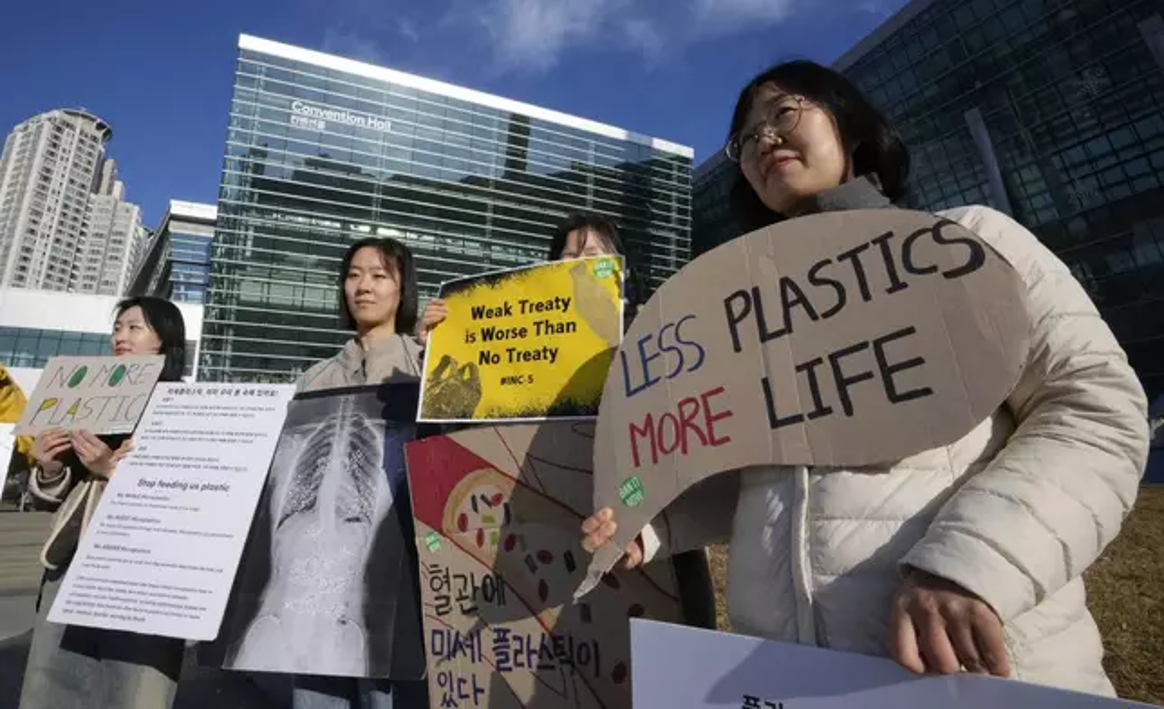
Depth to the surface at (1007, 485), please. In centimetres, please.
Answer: 90.9 centimetres.
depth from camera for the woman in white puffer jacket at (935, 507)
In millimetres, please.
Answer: 989 millimetres.
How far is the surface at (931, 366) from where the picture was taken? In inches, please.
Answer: 38.8 inches.
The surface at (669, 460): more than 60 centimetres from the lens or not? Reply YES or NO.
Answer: YES.
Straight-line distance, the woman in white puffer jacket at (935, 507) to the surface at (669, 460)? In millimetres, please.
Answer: 389 millimetres.
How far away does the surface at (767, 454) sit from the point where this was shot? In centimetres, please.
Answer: 109.0 centimetres.
